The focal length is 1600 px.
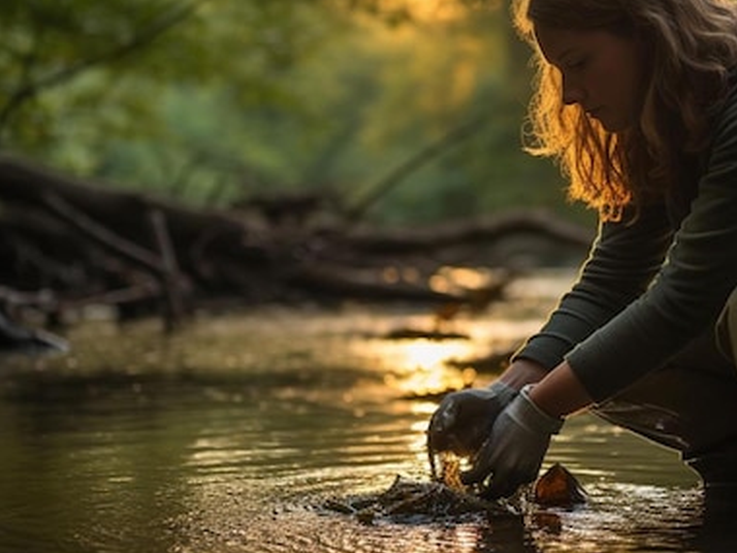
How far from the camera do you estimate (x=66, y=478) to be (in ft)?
12.2

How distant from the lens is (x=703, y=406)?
3361 mm

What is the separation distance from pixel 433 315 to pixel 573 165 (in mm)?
8002

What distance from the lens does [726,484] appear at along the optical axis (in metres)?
3.39

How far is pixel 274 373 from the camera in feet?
22.2

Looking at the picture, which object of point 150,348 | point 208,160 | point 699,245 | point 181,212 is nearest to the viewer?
point 699,245

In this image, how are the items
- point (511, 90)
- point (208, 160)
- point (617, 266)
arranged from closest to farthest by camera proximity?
point (617, 266) < point (208, 160) < point (511, 90)

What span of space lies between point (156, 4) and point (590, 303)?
34.3ft

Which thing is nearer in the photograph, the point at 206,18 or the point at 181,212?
the point at 181,212

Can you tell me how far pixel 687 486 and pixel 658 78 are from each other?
96cm

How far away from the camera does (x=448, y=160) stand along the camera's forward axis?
39.1 meters

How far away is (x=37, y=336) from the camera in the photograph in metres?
8.18

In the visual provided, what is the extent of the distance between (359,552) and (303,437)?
1788mm

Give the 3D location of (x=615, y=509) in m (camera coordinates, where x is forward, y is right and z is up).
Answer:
(3.14, 0.49, -0.46)

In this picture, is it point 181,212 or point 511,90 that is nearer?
point 181,212

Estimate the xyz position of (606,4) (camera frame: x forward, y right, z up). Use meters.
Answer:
(3.01, 0.45, 0.51)

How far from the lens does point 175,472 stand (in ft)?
12.5

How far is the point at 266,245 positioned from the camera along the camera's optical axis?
37.0 ft

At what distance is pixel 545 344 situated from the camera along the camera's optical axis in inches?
135

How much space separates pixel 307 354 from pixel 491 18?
30997mm

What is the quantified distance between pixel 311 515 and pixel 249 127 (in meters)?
44.0

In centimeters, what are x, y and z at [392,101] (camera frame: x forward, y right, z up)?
(4309, 65, 470)

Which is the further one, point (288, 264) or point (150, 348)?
point (288, 264)
